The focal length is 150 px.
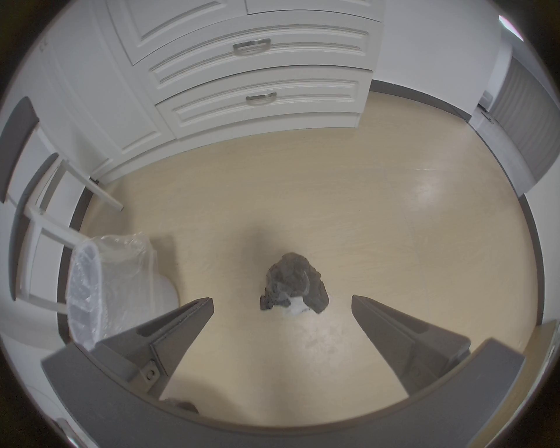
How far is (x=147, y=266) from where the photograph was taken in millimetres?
279

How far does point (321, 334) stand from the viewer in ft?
0.950

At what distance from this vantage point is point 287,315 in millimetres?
315

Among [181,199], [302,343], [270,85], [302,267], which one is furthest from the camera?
[181,199]

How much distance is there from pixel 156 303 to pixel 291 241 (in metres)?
0.357

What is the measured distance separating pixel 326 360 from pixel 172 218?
614 mm

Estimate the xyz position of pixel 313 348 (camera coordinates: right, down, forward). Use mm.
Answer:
(76, 277, 278)

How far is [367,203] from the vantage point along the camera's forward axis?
1.345ft

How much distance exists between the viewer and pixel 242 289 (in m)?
0.349

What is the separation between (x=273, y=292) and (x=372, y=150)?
1.980 ft

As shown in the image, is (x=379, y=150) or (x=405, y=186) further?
(x=379, y=150)

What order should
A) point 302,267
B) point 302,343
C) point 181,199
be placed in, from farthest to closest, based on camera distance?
point 181,199 → point 302,343 → point 302,267

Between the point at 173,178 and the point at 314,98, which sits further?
the point at 173,178

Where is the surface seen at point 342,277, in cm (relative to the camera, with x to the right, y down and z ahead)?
(15.2, 12.5, 33.8)

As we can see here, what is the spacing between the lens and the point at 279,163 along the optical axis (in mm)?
503

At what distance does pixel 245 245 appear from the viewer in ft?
1.298

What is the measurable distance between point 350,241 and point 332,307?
17.0 centimetres

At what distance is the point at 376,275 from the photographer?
0.328m

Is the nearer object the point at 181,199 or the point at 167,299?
the point at 167,299

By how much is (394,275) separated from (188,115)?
863 millimetres

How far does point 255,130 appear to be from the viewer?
1.866ft

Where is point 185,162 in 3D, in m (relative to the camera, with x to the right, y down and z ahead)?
(-0.423, -0.282, 0.581)

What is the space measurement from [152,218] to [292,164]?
563mm
